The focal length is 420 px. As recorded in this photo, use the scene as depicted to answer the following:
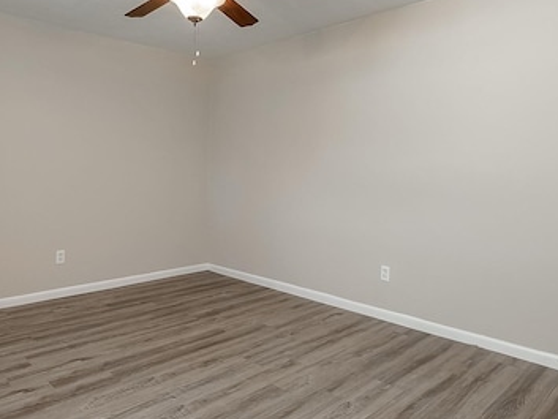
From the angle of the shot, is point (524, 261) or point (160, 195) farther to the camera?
point (160, 195)

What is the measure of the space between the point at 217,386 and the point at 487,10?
3102 mm

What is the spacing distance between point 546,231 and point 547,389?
95 centimetres

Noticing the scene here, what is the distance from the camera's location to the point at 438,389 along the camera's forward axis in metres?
2.62

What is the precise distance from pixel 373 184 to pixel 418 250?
66cm

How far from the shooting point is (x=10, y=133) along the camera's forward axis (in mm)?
3537

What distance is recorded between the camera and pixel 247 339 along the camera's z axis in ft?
10.6

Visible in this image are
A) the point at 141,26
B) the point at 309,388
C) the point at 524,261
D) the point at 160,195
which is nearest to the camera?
the point at 309,388

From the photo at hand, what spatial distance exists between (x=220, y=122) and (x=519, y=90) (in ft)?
10.3

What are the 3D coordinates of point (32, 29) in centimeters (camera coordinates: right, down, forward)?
(-224, -164, 355)

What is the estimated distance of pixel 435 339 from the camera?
3.39m

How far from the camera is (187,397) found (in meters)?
2.39

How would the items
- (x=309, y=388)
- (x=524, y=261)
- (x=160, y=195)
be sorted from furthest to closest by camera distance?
(x=160, y=195) > (x=524, y=261) > (x=309, y=388)

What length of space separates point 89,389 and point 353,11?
132 inches

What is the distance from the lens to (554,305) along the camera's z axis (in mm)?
2938

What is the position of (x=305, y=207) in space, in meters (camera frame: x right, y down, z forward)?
(0.25, -0.04, 4.27)

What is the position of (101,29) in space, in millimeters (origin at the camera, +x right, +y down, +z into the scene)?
(-1711, -1739, 3810)

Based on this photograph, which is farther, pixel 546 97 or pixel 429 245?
pixel 429 245

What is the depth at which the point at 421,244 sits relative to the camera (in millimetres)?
3498

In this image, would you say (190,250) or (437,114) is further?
(190,250)

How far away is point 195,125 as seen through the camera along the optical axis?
5.00m

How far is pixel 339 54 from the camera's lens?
3856mm

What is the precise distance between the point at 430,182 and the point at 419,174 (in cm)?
11
